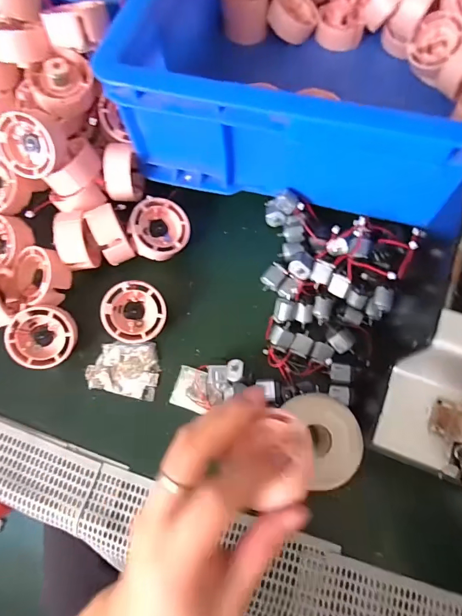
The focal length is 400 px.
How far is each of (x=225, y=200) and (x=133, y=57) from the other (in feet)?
0.467

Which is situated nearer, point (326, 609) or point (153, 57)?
point (326, 609)

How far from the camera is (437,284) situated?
34.2cm

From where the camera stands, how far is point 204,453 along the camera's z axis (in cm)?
21.0

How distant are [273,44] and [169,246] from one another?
0.964 ft

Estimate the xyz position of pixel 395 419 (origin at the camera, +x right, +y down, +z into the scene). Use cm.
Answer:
(11.2, 7.6, 27.0)

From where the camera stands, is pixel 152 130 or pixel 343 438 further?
pixel 152 130

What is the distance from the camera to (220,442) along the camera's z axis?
0.212 metres

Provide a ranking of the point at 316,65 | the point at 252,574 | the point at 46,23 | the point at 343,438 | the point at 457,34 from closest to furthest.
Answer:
the point at 252,574
the point at 343,438
the point at 46,23
the point at 457,34
the point at 316,65

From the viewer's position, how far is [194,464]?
0.209 m

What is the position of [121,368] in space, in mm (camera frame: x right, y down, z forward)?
(-102, 56, 370)

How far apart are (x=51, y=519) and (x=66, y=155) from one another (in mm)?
319

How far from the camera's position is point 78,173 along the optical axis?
37.4 cm

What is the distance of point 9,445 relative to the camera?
1.153ft

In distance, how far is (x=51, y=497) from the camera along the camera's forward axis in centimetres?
33.7

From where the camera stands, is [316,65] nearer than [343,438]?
No

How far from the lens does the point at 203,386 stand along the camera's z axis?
0.358 meters

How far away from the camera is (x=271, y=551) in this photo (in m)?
0.213

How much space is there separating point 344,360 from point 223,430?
0.186m

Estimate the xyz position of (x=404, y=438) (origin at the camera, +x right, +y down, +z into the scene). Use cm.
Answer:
(11.6, 8.7, 26.7)

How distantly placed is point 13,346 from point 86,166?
178 mm

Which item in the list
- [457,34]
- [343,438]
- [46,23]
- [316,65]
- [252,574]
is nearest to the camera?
[252,574]

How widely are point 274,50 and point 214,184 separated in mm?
220
